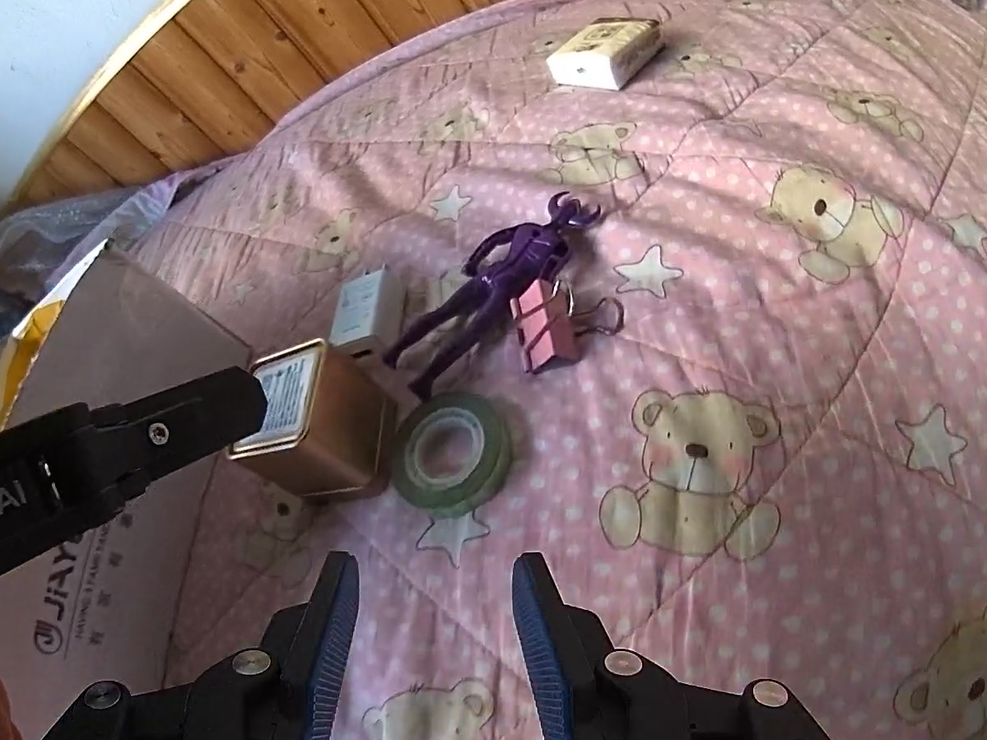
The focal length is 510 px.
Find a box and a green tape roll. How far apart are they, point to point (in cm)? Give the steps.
Box: at (88, 611), depth ≈ 19.6 cm
Green tape roll: at (444, 492), depth ≈ 18.8 cm
Gap across the image ≈ 18.3 cm
Depth gap = 19.6 − 18.8 = 0.8 cm
Straight-line distance = √(gap across the image² + depth gap²) = √(18.3² + 0.8²) = 18.3 cm
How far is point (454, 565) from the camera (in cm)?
17.6
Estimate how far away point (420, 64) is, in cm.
40.9
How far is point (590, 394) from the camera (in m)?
0.178
